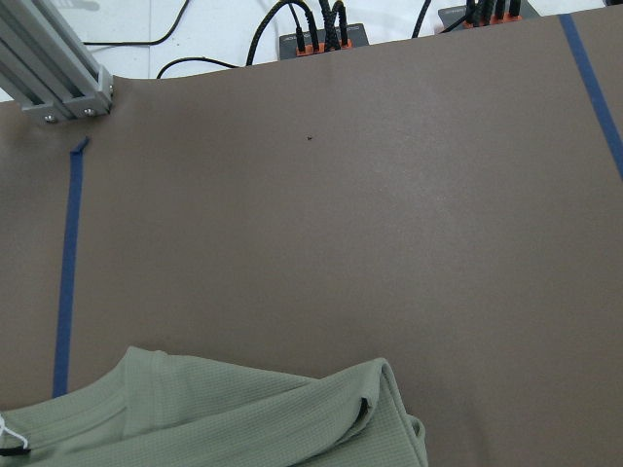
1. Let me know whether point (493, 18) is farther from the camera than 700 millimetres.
no
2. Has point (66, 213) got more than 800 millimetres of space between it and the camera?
no
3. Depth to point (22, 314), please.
317 millimetres
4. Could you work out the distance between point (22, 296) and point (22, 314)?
14 millimetres
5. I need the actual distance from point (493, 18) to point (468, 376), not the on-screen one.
366 millimetres
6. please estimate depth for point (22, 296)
322 millimetres
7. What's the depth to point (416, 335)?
286 millimetres
